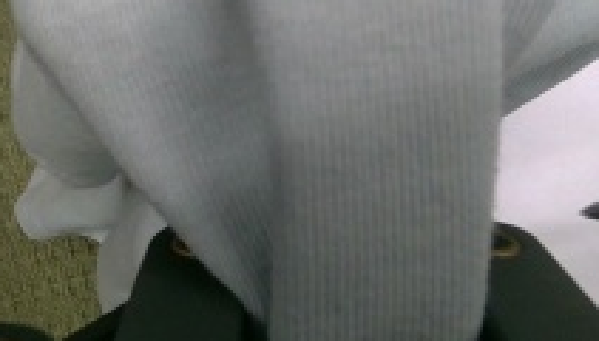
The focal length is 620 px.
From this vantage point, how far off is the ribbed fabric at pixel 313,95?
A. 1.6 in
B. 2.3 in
B
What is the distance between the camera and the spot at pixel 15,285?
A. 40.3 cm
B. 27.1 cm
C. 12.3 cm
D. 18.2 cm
A
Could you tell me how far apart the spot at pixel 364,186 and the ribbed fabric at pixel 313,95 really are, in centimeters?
1.0 cm
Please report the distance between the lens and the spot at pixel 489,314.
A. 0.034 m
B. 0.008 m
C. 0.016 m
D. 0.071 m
D
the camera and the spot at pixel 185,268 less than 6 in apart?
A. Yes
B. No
A
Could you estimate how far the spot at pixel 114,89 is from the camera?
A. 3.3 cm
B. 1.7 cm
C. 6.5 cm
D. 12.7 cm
C
